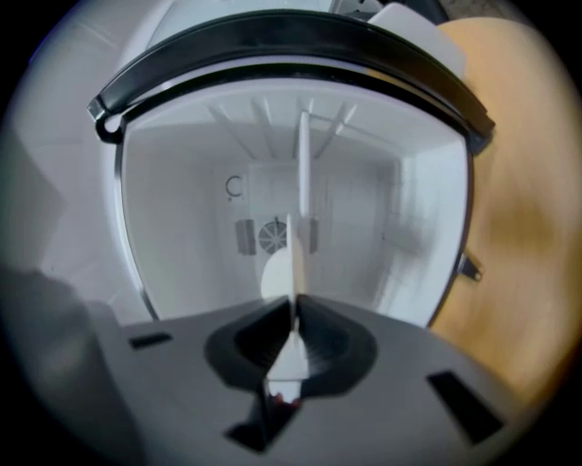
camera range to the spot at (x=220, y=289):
10.9 in
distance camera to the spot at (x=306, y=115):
4.0 in
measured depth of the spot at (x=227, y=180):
10.7 in
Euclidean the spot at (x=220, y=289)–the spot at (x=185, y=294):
4.5 in
